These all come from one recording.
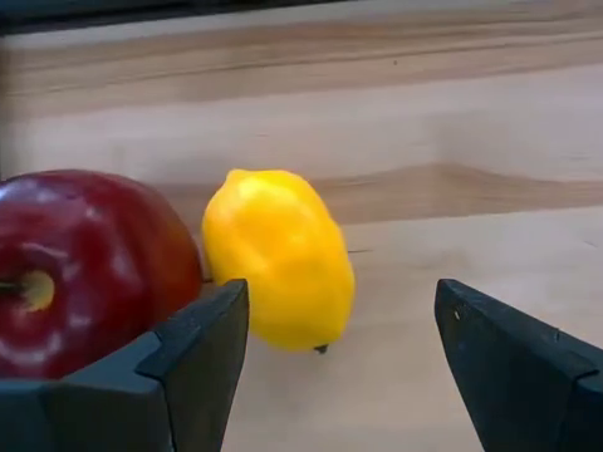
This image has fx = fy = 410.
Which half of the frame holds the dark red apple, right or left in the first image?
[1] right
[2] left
[2] left
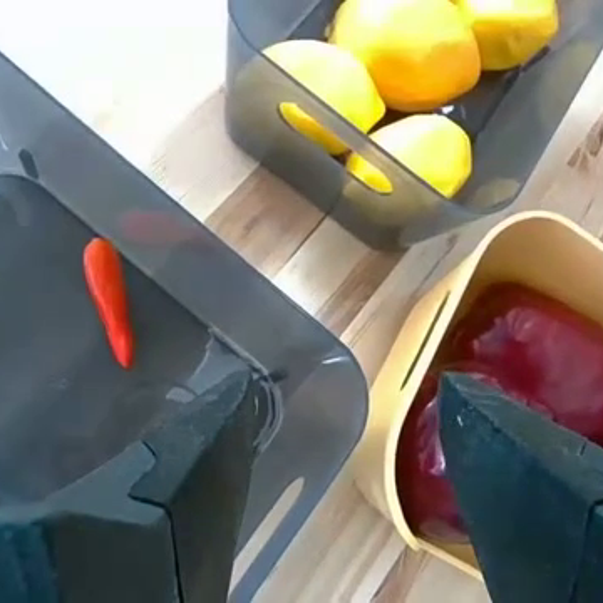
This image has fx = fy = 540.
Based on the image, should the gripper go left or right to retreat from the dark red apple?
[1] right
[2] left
[2] left
